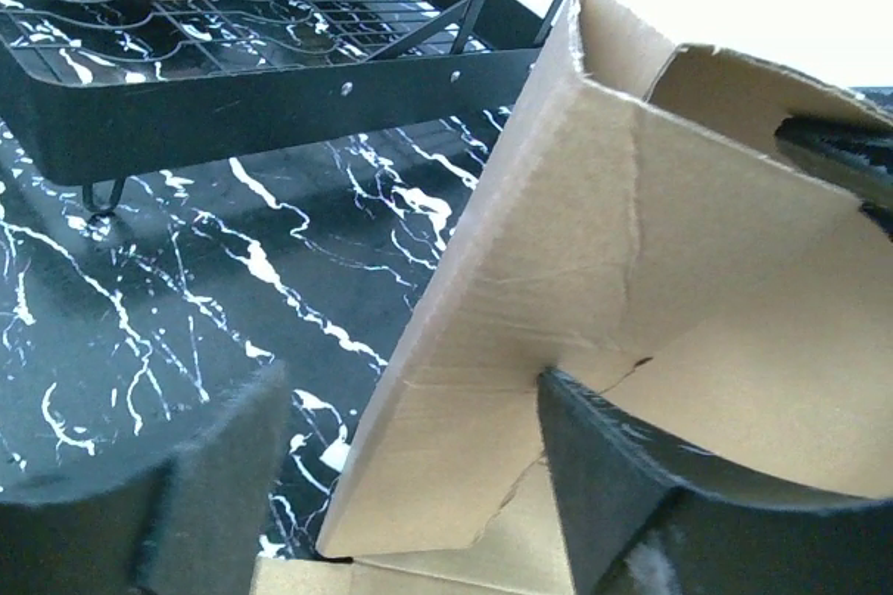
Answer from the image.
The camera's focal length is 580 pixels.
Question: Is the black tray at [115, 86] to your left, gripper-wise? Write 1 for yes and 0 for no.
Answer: 1

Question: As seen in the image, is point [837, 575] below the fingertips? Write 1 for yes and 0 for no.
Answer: 1

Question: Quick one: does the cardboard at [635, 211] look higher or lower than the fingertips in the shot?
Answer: higher

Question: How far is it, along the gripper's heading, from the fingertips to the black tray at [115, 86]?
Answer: ~12.9 cm

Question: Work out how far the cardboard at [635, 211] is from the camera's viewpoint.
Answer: ~10.6 cm

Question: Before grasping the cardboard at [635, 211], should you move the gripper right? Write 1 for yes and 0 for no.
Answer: 1

